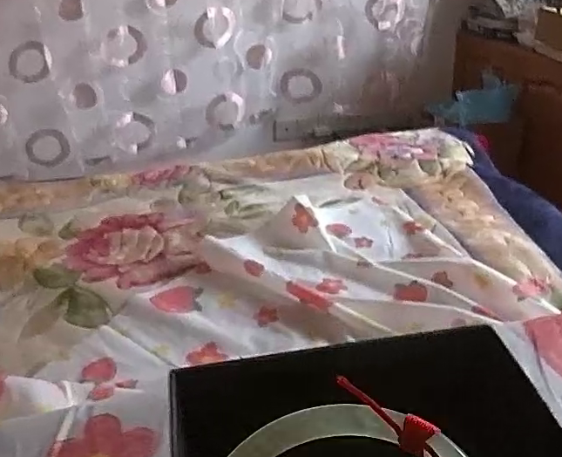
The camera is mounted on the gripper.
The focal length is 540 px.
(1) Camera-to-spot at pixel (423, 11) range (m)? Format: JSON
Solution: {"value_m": 1.91}
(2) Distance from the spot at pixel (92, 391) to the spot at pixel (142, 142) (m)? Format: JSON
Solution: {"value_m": 1.41}
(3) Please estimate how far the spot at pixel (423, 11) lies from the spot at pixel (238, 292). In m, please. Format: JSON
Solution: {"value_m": 1.58}
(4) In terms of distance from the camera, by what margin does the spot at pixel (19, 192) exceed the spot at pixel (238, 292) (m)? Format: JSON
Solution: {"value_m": 0.35}
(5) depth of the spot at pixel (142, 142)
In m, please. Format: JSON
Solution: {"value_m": 1.89}
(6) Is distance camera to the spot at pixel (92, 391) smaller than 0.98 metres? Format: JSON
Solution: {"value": true}
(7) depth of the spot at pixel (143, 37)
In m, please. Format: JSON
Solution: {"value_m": 1.72}
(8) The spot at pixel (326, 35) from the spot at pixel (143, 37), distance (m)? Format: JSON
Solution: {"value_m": 0.64}
